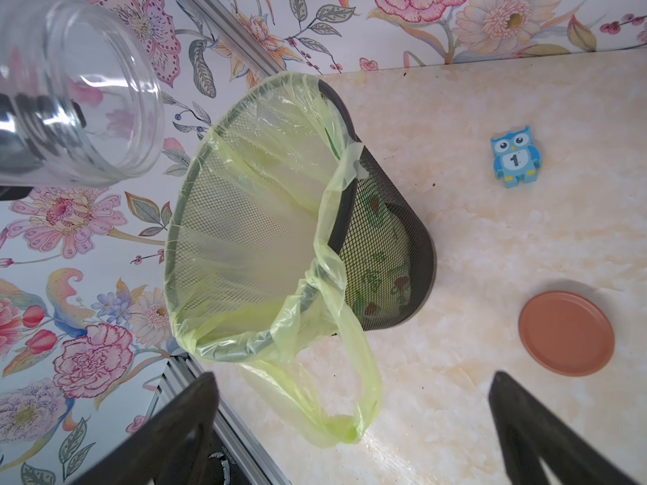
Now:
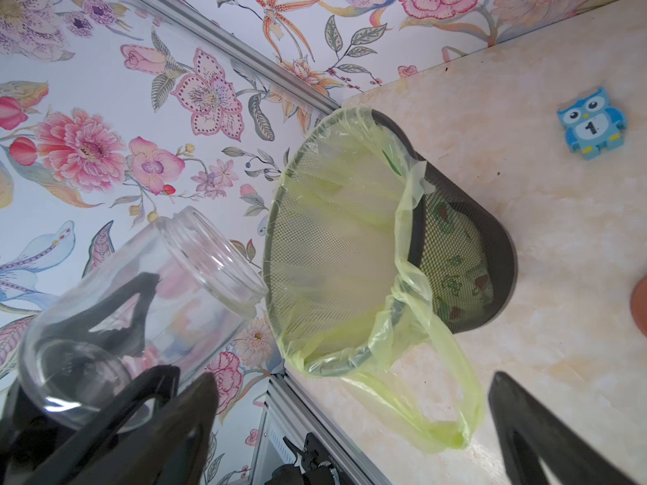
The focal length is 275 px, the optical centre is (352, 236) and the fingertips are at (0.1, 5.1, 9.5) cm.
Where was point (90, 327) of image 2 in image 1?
out of view
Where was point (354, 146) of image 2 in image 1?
[297, 118]
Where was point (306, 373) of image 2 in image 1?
[199, 356]
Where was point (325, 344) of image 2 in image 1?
[225, 325]
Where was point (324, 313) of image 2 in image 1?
[237, 293]
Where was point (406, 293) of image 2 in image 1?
[320, 279]
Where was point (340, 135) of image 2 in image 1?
[282, 101]
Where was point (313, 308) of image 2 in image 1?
[223, 286]
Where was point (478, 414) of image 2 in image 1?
[375, 409]
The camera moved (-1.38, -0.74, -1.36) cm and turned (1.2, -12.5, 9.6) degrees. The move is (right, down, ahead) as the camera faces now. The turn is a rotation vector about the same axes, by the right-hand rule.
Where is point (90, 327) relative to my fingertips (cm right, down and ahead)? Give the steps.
Same point in image 1: out of view, so can't triangulate
Depth ~ 13.2 cm
Right of the camera ~ -12.6 cm
Down from the camera ~ 4.1 cm
From the fingertips = (right, down, depth) - fingertips = (-12.6, 4.1, 13.2) - (0.1, 5.1, 9.5) = (-12.7, -1.0, 3.7) cm
Would the fingertips close on that exact spot? no
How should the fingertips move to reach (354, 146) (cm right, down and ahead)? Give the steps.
Same point in image 1: (297, 118)
Lens distortion: small, but non-square pixels can throw off triangulation
Depth ~ 29.6 cm
Right of the camera ~ 0.2 cm
Down from the camera ~ -9.0 cm
From the fingertips = (right, down, depth) - fingertips = (0.2, -9.0, 29.6) - (0.1, 5.1, 9.5) = (0.1, -14.1, 20.1) cm
Would the fingertips close on that exact spot? no
